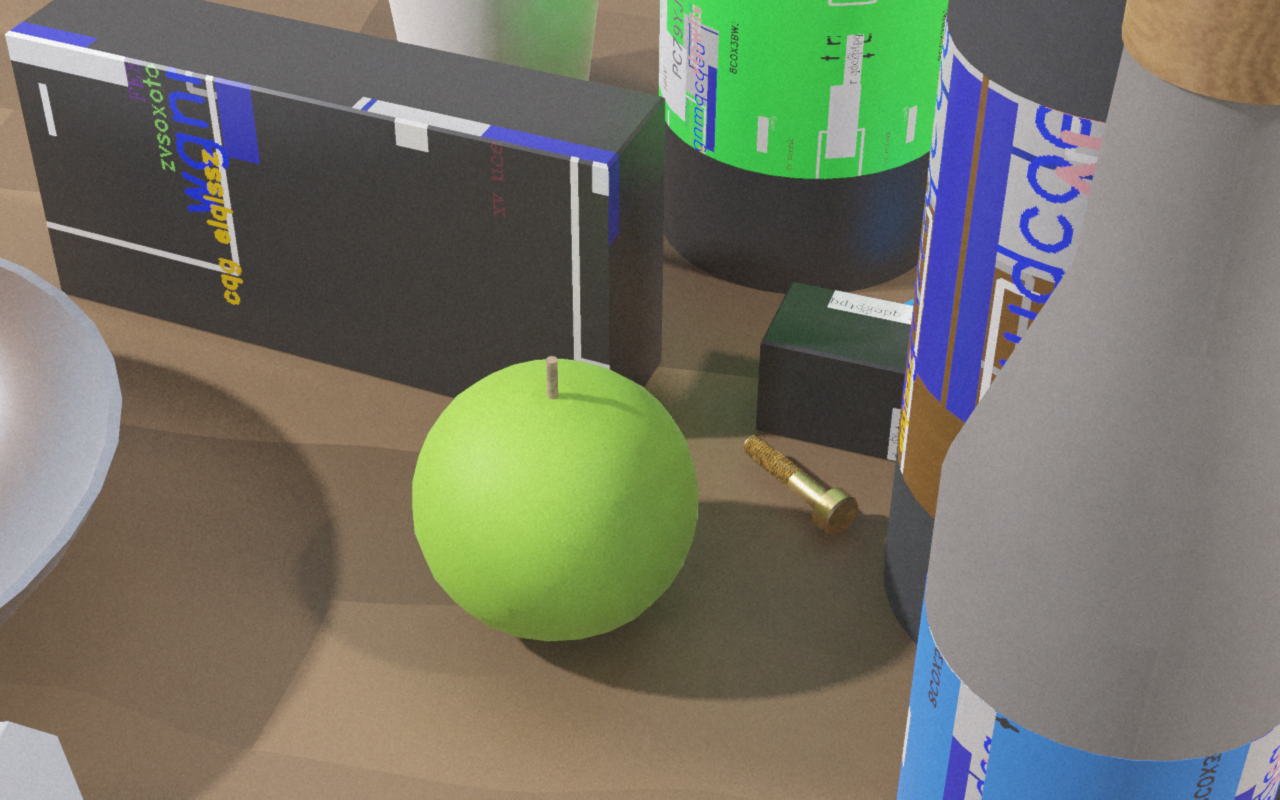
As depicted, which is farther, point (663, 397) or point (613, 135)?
point (663, 397)

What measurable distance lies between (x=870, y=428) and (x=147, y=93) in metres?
0.21

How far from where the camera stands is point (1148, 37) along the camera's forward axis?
0.23 metres

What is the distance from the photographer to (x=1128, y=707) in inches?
10.74

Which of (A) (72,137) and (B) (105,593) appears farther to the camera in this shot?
(A) (72,137)

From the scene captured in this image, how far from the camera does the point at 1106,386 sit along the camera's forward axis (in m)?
0.26

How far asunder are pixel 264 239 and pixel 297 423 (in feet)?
0.17

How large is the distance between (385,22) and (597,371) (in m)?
0.30

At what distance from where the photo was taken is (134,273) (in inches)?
21.61

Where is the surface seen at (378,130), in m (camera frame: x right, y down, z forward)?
(-0.065, -0.067, 0.483)

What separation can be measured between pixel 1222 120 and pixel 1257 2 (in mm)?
16

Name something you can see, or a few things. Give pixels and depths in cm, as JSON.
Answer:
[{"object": "box", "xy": [344, 191], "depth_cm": 50.0}]

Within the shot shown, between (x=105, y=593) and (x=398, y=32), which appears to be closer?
(x=105, y=593)

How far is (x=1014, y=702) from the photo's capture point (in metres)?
0.28

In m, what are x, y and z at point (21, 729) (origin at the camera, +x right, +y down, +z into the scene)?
(-0.072, 0.038, 0.224)

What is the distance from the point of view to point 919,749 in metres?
0.31

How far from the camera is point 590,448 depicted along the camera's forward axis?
16.63 inches

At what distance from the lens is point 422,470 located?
1.435ft
